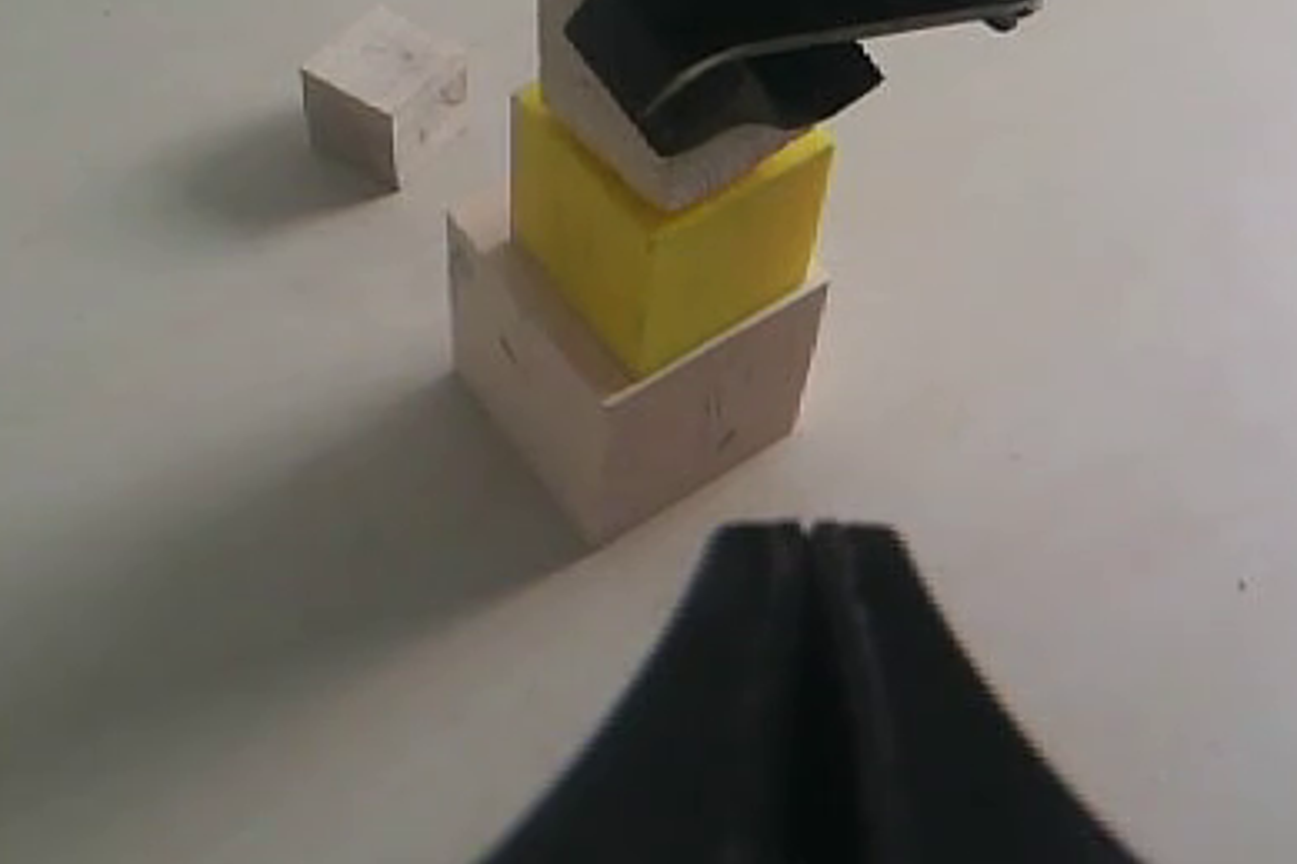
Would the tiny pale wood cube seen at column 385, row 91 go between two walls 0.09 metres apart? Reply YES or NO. YES
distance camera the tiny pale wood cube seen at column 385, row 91 Approx. 549 millimetres
